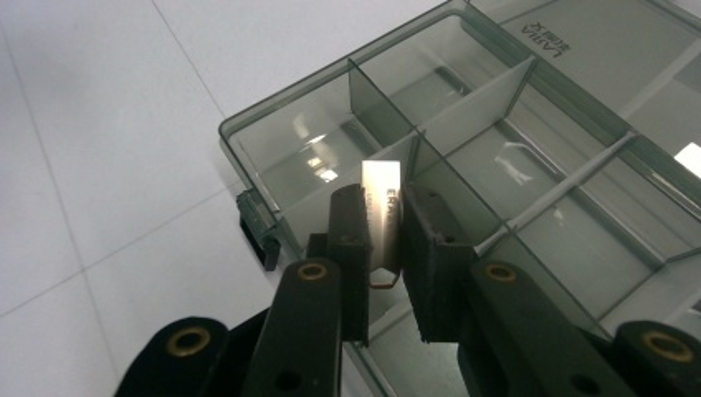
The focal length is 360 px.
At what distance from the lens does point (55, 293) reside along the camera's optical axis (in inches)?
6.37

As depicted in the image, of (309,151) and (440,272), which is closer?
(440,272)

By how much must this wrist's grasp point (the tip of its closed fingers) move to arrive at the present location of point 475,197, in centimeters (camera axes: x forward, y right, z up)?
(1.5, 3.6, 0.7)

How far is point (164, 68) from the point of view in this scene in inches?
8.48

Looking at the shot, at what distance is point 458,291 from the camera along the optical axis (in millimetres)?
73

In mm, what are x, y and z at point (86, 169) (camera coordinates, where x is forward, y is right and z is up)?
(188, -139, 15)

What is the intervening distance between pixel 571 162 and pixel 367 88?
107 mm

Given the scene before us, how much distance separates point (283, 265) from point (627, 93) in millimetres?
200

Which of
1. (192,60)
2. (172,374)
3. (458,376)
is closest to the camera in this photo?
(172,374)

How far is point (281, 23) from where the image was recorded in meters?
0.226

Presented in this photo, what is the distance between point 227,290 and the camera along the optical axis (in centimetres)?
15.8

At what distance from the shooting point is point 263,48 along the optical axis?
21.8cm

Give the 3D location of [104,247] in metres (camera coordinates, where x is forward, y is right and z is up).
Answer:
(0.170, -0.116, -0.023)

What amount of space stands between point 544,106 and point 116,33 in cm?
26.3

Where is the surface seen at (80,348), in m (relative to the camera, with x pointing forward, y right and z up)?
(0.151, -0.115, -0.064)

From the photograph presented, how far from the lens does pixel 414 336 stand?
0.145 meters

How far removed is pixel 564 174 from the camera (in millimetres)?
172

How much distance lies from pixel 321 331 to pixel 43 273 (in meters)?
0.178

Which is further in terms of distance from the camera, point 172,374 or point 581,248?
point 581,248

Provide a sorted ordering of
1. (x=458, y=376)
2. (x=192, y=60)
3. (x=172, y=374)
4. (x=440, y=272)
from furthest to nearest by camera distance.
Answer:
(x=192, y=60)
(x=458, y=376)
(x=440, y=272)
(x=172, y=374)

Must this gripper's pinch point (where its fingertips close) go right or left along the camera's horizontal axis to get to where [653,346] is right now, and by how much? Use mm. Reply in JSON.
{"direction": "right", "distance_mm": 37}

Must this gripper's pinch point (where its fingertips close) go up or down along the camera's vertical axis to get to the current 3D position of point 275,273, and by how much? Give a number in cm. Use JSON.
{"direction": "down", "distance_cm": 2.7}

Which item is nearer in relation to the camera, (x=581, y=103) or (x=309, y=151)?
(x=581, y=103)

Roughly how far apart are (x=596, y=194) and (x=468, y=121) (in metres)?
0.069

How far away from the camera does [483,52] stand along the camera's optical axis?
206 millimetres

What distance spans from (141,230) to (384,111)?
0.128m

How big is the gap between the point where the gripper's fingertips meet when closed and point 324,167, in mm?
74
